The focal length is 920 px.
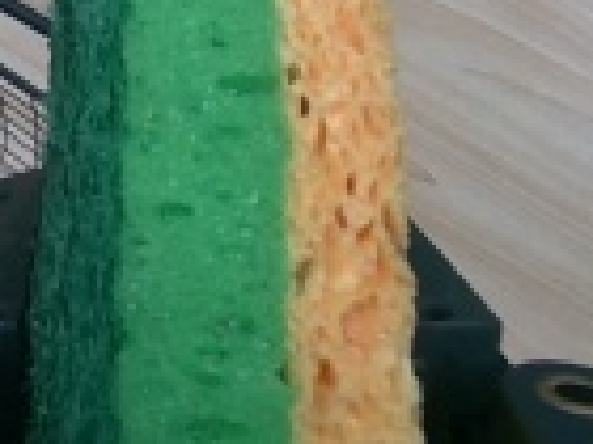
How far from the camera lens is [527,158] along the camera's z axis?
34.6 cm

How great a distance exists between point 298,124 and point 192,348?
0.063ft

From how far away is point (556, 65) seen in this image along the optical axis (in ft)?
1.188

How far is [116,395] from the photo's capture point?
62mm

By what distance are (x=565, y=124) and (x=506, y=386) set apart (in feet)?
0.953

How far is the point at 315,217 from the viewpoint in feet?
0.227

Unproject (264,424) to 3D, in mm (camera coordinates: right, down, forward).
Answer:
(-2, 14, 64)

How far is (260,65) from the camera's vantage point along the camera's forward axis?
72 millimetres

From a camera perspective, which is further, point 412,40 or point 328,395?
point 412,40

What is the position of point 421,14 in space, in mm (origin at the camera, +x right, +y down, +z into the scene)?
(44, -77, 353)

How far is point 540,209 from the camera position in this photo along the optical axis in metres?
0.341

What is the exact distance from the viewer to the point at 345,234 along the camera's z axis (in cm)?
7.0

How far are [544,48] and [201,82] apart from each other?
0.312 m

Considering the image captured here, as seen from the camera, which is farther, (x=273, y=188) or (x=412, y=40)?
(x=412, y=40)

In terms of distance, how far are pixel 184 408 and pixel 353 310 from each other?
14 millimetres

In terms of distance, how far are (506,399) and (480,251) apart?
0.256 metres

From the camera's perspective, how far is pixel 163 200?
67 mm

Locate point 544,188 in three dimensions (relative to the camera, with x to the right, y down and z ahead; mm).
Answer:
(83, -12, 344)

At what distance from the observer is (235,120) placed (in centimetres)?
7.0

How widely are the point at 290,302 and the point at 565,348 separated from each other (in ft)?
0.907
